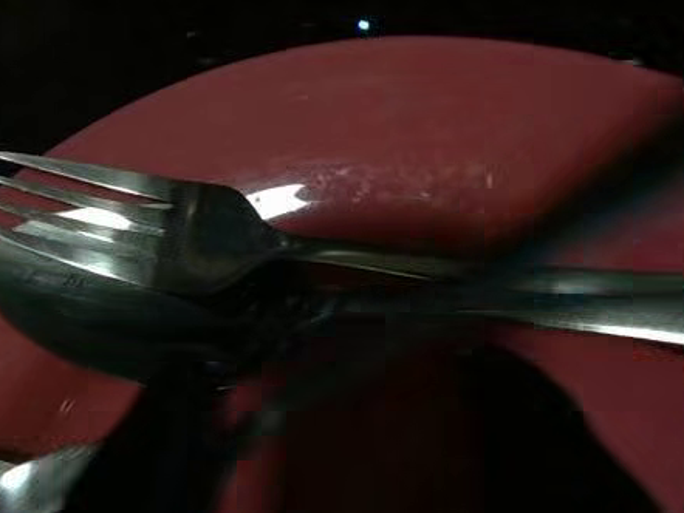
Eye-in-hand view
Could you estimate how far the surface at (344, 150) is from the camera, in mm?
About 130 mm.
Estimate how far the spoon at pixel (84, 311) lies from the fork at pixel (147, 226) in the physical scene. In mm, please.
About 20 mm.
Give me the depth of the fork at pixel (147, 226). In mm, please.
About 116 mm.
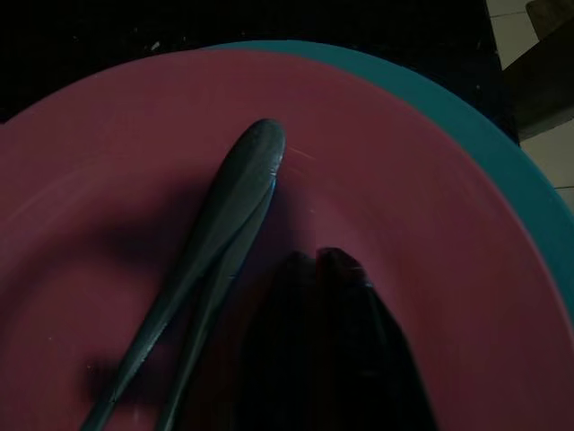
Could you estimate how far the cutlery at pixel (224, 224) is from the camera, in mm?
About 105 mm.
Estimate how far the surface at (266, 196) lies from the cutlery at pixel (224, 224) in the physical scene. In mm, please.
About 15 mm.
Give me the depth of the surface at (52, 382). In mm, please.
About 97 mm.
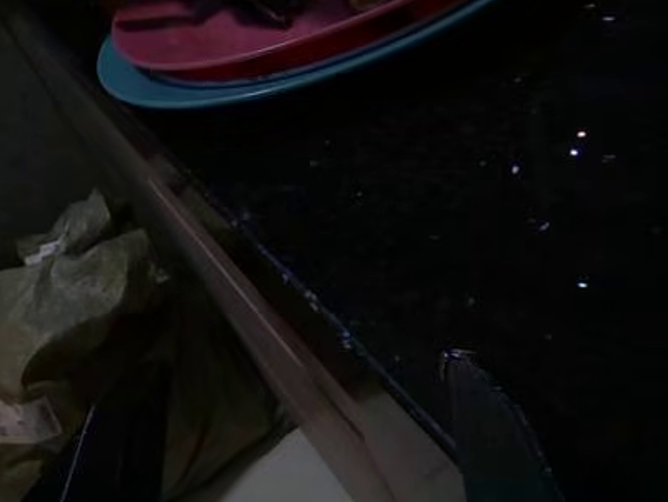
Could you estimate how far the green bag at pixel (44, 337) is from the camera, in mm?
About 840 mm.
Estimate how far the surface at (343, 5) lies from the green bag at pixel (44, 337) in the physical scene. In mm, please.
About 728 mm.
Give me the depth of the surface at (62, 306). In mm, please.
About 861 mm.
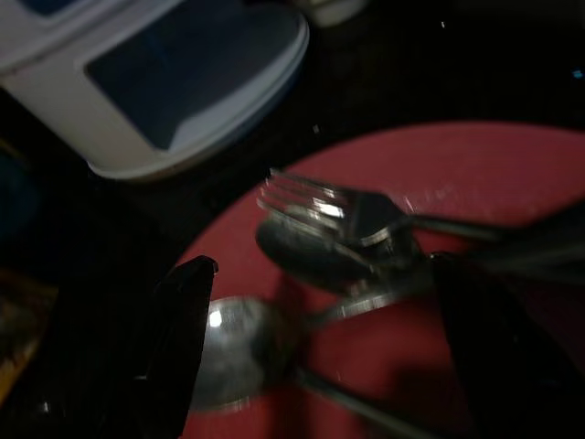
Could you estimate how far the pink plate at pixel (512, 175) is from the camera, in mm?
About 140 mm.
Estimate how far the pink plate at pixel (512, 175) lies from the surface at (243, 174) in the physical scene. In mm, please.
About 140 mm.
Give me the depth of the surface at (285, 265). In mm, please.
About 149 mm.
